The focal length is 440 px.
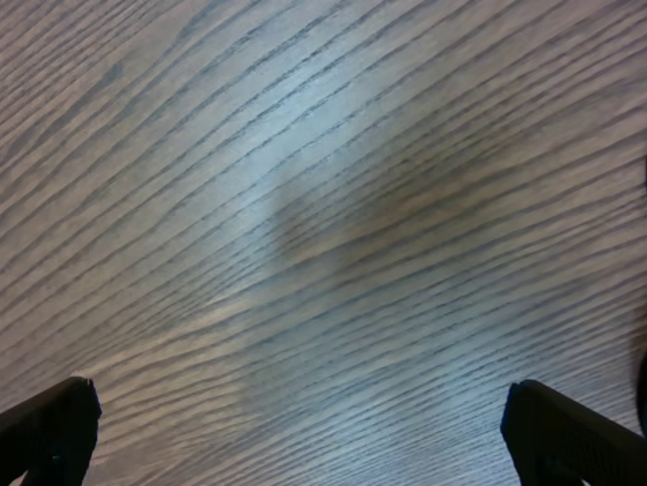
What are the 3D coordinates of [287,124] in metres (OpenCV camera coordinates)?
(-0.016, -0.053, 0.197)

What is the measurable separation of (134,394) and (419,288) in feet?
0.543

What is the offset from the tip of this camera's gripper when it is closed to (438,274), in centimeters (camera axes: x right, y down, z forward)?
(5.9, -2.0, 11.4)

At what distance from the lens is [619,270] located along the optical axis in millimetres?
203

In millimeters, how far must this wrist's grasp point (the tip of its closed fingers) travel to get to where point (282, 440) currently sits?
161

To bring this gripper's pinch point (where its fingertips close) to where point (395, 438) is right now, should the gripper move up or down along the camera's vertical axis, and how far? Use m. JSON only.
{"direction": "down", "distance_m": 0.068}

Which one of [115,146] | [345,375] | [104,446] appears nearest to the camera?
[115,146]

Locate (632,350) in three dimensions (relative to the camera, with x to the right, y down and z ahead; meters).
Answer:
(0.144, 0.050, 0.211)

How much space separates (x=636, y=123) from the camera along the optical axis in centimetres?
18.8

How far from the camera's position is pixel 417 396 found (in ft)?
0.736

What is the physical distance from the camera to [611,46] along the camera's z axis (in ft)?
0.594

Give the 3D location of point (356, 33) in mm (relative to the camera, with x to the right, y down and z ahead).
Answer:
(14, -89, 186)

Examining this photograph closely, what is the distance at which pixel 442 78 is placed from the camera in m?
0.188

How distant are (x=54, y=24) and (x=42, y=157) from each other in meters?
0.062

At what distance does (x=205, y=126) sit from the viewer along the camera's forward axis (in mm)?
199

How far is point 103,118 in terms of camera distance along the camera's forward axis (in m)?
0.202

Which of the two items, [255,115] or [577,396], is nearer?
[255,115]

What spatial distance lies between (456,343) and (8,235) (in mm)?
236

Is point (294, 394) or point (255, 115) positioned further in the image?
point (294, 394)

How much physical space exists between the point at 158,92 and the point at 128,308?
0.111m

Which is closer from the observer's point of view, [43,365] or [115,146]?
[115,146]

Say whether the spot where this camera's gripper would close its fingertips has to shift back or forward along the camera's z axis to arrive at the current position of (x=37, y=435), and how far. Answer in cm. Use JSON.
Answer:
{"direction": "back", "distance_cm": 2.3}

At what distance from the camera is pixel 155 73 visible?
0.195 m

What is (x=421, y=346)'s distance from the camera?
0.714 feet

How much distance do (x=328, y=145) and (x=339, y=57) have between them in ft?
0.123

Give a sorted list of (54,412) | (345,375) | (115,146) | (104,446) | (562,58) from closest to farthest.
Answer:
(54,412), (562,58), (115,146), (345,375), (104,446)

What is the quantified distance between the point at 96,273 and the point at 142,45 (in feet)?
0.378
